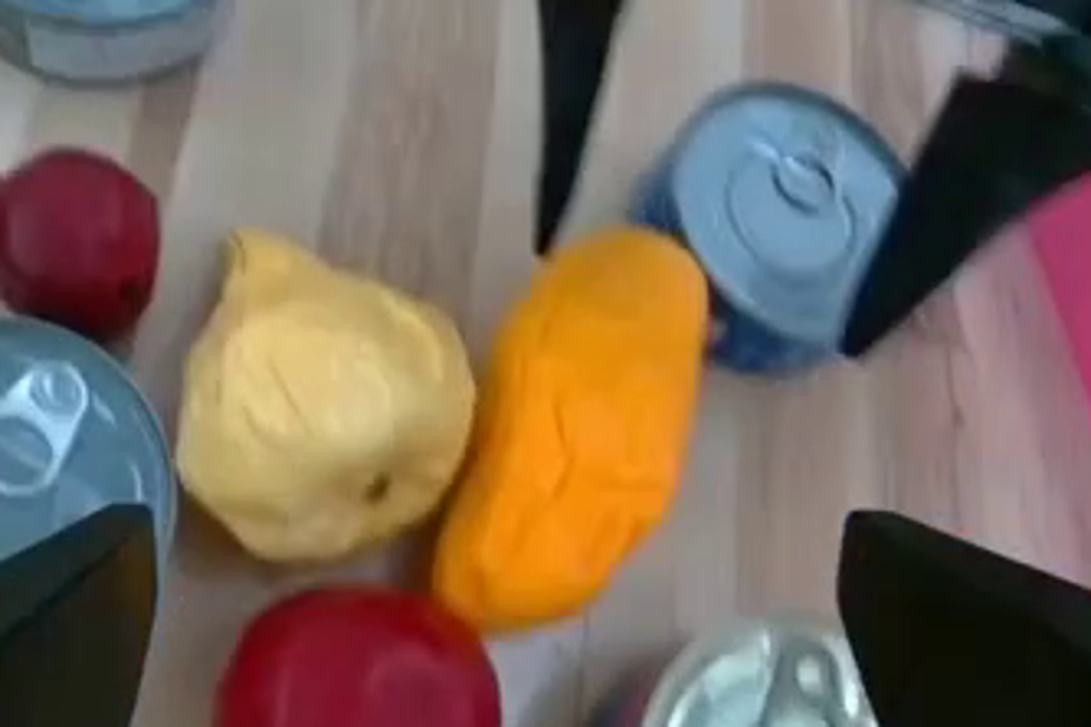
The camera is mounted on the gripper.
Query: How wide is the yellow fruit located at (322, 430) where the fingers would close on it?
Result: 6.8cm
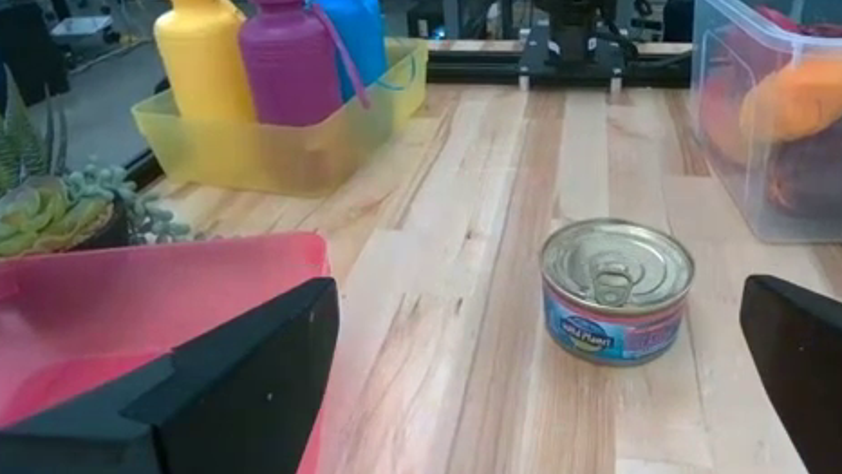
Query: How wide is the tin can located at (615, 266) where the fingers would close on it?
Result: 7.8cm
